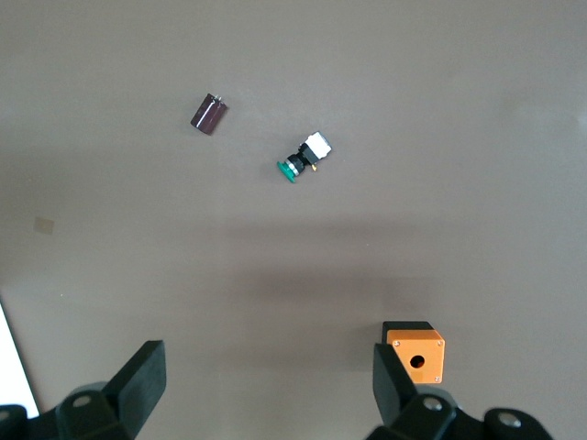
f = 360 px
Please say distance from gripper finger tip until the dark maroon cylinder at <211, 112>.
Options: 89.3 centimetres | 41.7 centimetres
41.7 centimetres
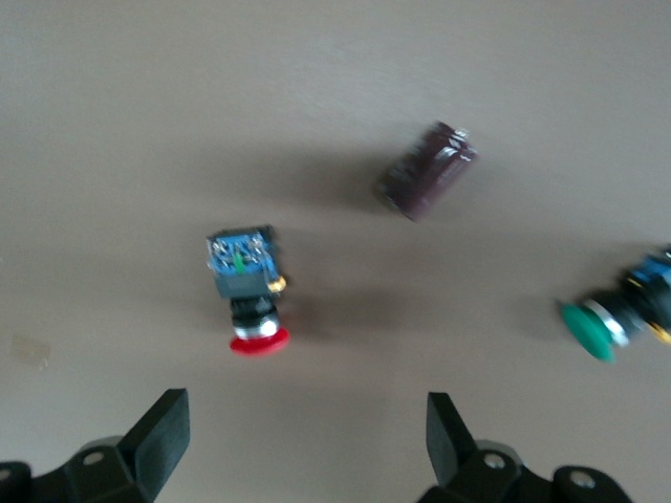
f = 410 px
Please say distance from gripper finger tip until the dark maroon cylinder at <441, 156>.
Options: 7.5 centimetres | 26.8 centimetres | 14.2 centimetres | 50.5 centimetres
14.2 centimetres
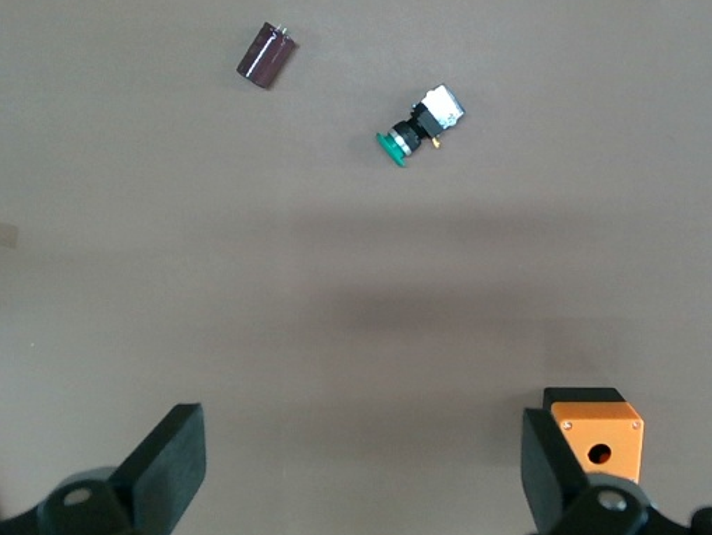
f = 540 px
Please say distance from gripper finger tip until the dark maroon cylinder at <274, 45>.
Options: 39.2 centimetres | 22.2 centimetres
39.2 centimetres
